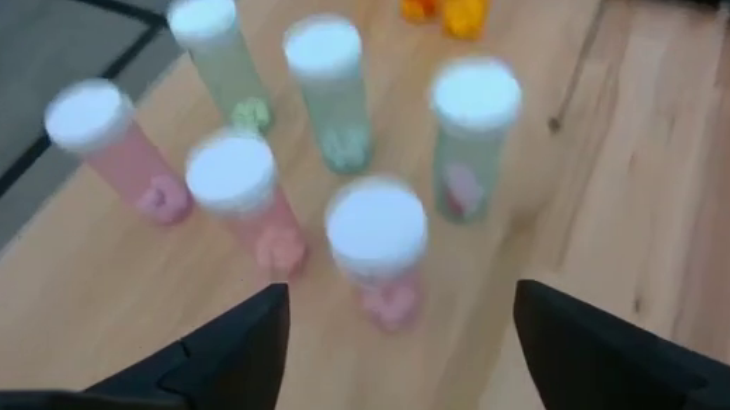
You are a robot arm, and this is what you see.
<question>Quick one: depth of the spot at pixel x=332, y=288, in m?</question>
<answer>0.175 m</answer>
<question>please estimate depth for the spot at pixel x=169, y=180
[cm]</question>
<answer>18.4 cm</answer>
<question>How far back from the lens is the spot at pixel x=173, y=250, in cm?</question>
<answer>19.1 cm</answer>
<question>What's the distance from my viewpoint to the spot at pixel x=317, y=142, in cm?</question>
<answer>19.4 cm</answer>
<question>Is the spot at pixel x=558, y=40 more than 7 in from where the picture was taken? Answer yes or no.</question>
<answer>Yes</answer>
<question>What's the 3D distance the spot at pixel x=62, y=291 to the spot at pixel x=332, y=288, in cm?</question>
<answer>11.4 cm</answer>
